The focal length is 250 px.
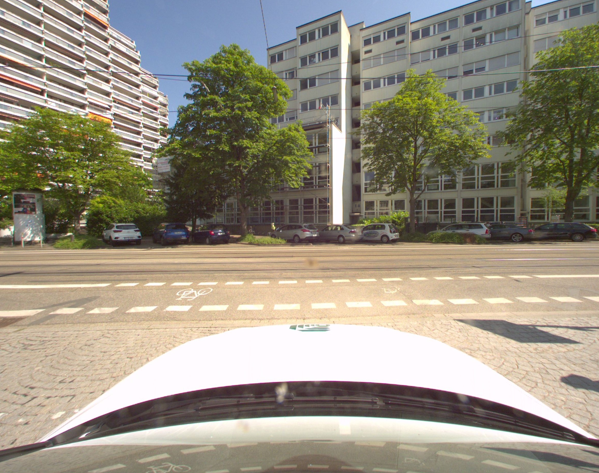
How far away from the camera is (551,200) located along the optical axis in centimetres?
2523

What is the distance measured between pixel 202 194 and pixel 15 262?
37.9 ft

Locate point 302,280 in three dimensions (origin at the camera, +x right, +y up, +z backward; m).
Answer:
(0.08, -1.15, -6.60)

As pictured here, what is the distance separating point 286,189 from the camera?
2846cm

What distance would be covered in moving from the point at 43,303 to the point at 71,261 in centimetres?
692

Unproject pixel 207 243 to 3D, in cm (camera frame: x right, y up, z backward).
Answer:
(-660, -46, -1805)

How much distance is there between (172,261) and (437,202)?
34.1m

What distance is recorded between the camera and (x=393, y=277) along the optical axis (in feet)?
22.8

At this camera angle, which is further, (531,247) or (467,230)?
(467,230)

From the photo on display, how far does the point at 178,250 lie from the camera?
15.1 m

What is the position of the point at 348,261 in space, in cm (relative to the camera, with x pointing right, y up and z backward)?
(188, -94, -944)

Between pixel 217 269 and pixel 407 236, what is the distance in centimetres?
1596

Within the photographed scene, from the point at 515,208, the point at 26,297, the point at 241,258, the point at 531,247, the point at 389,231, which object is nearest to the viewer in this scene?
the point at 26,297

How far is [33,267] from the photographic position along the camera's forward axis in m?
9.37

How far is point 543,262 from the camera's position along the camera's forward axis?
8686 mm

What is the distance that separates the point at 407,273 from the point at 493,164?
1147 inches

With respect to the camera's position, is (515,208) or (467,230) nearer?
(467,230)

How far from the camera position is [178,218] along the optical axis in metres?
24.9

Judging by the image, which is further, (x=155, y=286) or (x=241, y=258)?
(x=241, y=258)

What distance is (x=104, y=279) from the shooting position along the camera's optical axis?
7.40 m

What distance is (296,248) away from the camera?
14903 millimetres

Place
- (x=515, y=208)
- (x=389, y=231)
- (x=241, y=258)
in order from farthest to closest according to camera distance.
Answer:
(x=515, y=208) → (x=389, y=231) → (x=241, y=258)

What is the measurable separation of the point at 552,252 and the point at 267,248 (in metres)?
14.5
